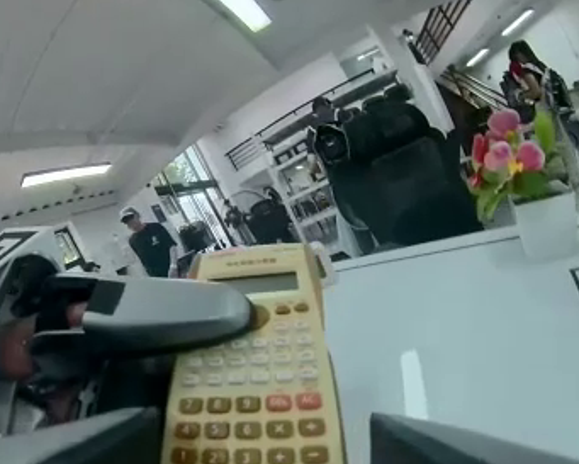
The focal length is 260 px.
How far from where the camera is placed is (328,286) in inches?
17.51

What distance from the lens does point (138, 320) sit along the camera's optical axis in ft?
0.333

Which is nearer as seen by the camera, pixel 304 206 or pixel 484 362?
pixel 484 362

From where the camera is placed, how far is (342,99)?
10.126 ft

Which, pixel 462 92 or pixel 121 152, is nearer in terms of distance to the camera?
pixel 121 152

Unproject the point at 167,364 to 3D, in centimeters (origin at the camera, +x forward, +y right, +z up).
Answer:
(10.8, -6.2, -6.5)

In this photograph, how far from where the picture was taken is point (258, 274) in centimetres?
14.2

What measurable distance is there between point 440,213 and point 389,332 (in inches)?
33.14

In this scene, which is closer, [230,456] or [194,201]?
[230,456]

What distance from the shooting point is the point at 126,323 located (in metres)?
0.099

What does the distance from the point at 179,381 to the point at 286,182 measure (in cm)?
353.7

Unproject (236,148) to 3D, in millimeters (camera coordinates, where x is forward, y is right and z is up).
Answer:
(4644, -926, 1531)

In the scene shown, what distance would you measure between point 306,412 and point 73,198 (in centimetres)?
506.3

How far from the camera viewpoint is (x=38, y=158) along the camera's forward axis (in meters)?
2.091

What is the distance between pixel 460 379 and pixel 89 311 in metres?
0.240

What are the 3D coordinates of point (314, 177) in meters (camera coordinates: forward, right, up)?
(3.367, 0.327, 0.702)

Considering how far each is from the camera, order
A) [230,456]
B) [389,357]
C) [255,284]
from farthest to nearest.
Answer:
[389,357]
[255,284]
[230,456]

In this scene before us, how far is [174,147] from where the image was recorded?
397.1 cm

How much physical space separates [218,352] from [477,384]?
0.176m

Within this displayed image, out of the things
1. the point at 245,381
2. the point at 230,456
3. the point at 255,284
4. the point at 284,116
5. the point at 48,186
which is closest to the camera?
the point at 230,456

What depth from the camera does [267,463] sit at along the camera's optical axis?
7.5 cm

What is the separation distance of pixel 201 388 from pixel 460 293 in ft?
0.905

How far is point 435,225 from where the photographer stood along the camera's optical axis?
0.925 m
